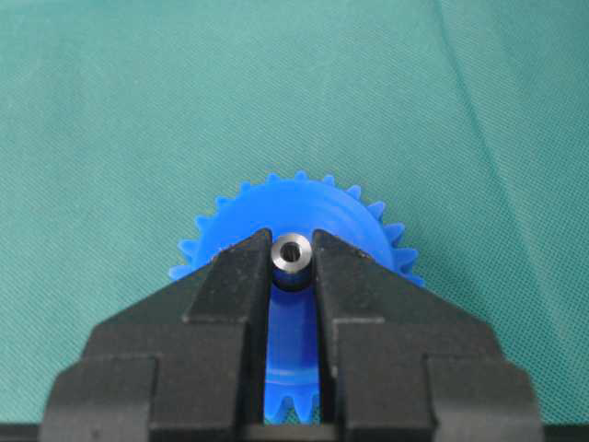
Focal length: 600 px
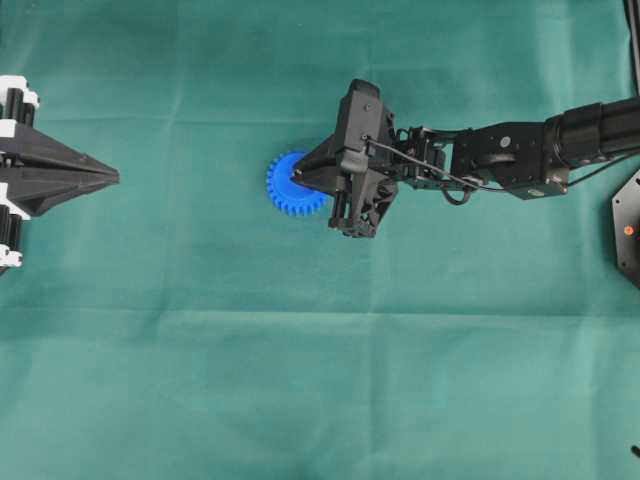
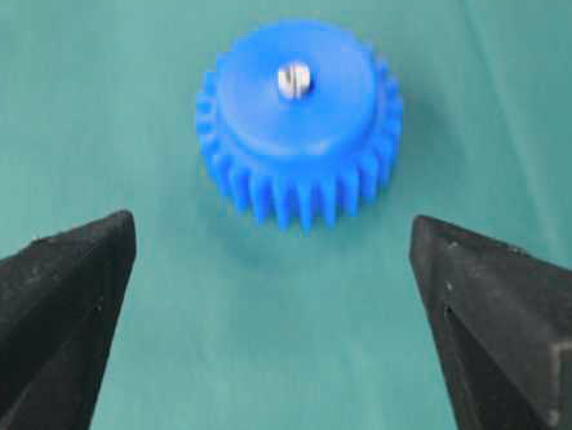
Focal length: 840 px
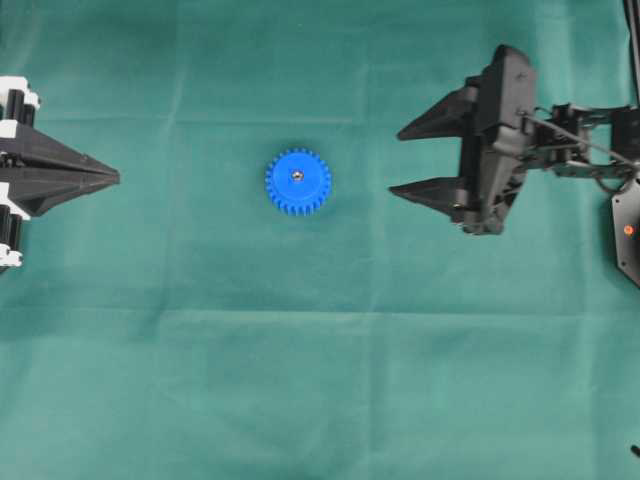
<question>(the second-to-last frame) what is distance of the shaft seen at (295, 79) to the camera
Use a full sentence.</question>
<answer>Measured from the camera, the shaft seen at (295, 79) is 30.2 centimeters away.</answer>
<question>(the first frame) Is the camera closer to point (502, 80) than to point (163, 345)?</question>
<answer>no</answer>
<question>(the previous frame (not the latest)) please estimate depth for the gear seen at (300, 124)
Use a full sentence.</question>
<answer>Judging by eye, the gear seen at (300, 124) is 29.8 centimeters from the camera.</answer>
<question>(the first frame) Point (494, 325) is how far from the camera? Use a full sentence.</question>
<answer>Seen from the camera, point (494, 325) lies at a depth of 20.6 centimeters.</answer>
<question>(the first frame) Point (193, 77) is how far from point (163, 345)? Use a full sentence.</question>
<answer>The real-world distance between point (163, 345) and point (193, 77) is approximately 18.7 centimeters.</answer>
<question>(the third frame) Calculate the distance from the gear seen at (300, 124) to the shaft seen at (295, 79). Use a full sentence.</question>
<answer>The 3D distance between the gear seen at (300, 124) and the shaft seen at (295, 79) comes to 1.7 centimeters.</answer>
